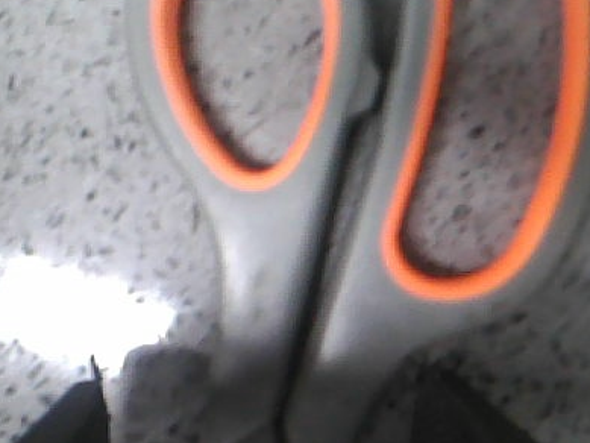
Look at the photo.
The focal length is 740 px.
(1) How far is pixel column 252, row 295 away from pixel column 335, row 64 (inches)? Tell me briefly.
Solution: 1.5 inches or so.
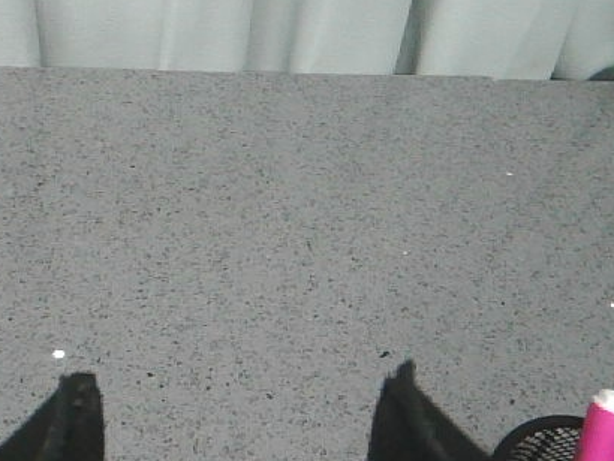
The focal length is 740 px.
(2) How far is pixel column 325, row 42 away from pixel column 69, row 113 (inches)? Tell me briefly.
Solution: 8.3 inches or so.
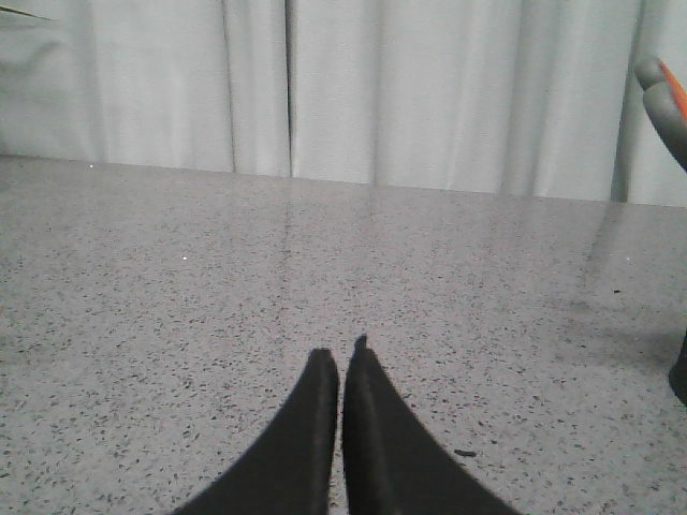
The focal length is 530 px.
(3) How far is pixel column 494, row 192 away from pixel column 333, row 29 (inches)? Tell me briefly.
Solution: 10.9 inches or so.
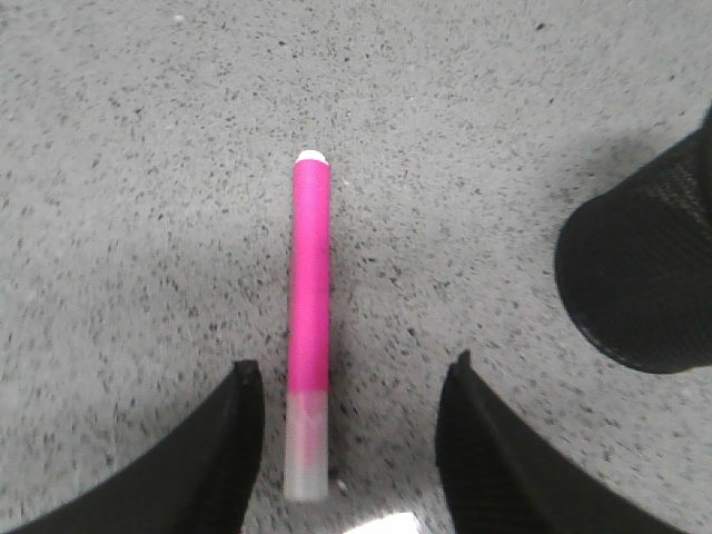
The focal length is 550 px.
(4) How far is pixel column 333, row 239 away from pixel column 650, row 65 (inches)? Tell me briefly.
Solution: 7.7 inches or so.
